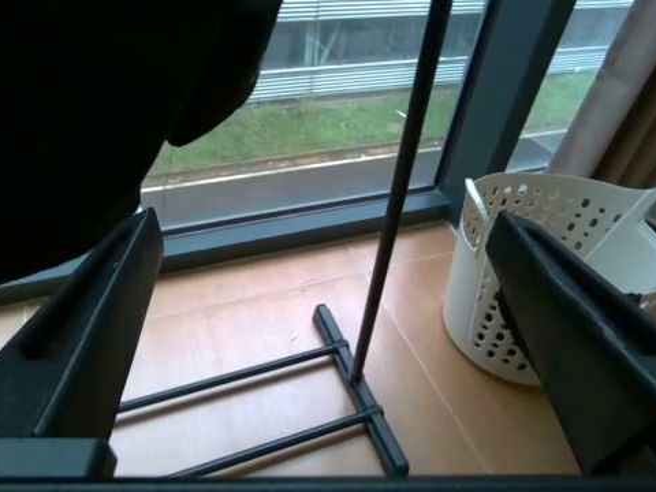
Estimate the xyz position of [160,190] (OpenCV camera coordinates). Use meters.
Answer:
(-0.404, -0.134, 1.056)

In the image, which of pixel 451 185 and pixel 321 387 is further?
pixel 451 185

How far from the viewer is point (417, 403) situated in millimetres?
948

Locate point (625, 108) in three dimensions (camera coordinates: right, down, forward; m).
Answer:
(0.650, -0.302, 1.026)

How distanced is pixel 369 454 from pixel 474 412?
26.4cm

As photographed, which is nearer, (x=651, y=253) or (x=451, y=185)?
(x=651, y=253)

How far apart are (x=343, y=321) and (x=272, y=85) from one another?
1.877ft

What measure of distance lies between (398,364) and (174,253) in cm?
60.0

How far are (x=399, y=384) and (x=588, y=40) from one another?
0.954 m

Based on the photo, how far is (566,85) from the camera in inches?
47.70

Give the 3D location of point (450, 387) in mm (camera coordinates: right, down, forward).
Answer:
(263, 306, 987)

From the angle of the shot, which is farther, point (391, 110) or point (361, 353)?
point (391, 110)

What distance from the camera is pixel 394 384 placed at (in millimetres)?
974

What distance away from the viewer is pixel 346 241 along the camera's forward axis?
1301 millimetres

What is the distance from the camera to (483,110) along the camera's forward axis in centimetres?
110.4

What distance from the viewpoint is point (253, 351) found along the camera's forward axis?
982 millimetres

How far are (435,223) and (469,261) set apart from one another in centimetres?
55.6

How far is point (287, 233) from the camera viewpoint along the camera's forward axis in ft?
3.961

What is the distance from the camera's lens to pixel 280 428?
2.809ft

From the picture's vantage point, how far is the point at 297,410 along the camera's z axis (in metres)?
0.887

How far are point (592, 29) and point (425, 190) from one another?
0.554m
